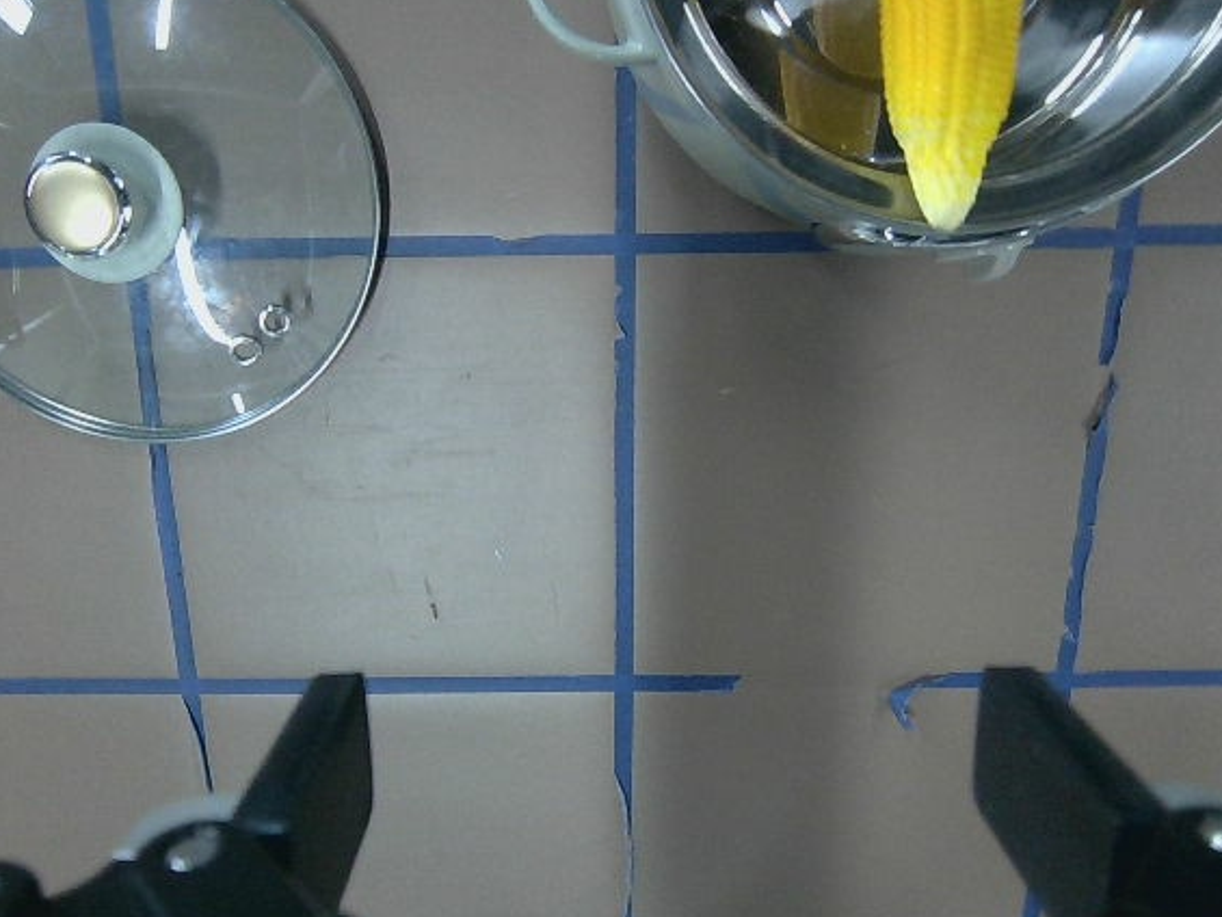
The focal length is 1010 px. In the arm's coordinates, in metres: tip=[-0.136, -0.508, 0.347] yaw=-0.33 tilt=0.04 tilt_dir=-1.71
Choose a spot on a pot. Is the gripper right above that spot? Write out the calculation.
Pot: at (688, 9)
Going straight down, the gripper lands at: (631, 363)
Offset right in the image ≈ 0.018 m
Offset up in the image ≈ 0.133 m
Image right, in the arm's axes = (cos(yaw), sin(yaw)) = (cos(-0.33), sin(-0.33)) = (0.946, -0.324)
Image up, in the arm's axes = (-sin(yaw), cos(yaw)) = (0.324, 0.946)
Move = offset right × image right + offset up × image up = 0.018 × (0.946, -0.324) + 0.133 × (0.324, 0.946) = (0.060, 0.120) m
Goal = tip + move = (-0.136, -0.508) + (0.060, 0.120) = (-0.076, -0.388) m
Distance to move = √(0.060² + 0.120²) = 0.134 m
Lined up (within 0.02 m)? 0.134 ≥ 0.02, so no
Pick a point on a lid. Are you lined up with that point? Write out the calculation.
Lid: at (139, 182)
Going straight down, the gripper lands at: (631, 363)
Offset right in the image ≈ -0.205 m
Offset up in the image ≈ 0.086 m
Image right, in the arm's axes = (cos(yaw), sin(yaw)) = (cos(-0.33), sin(-0.33)) = (0.946, -0.324)
Image up, in the arm's axes = (-sin(yaw), cos(yaw)) = (0.324, 0.946)
Move = offset right × image right + offset up × image up = -0.205 × (0.946, -0.324) + 0.086 × (0.324, 0.946) = (-0.166, 0.148) m
Goal = tip + move = (-0.136, -0.508) + (-0.166, 0.148) = (-0.302, -0.360) m
Distance to move = √((-0.166)² + 0.148²) = 0.222 m
Lined up (within 0.02 m)? 0.222 ≥ 0.02, so no
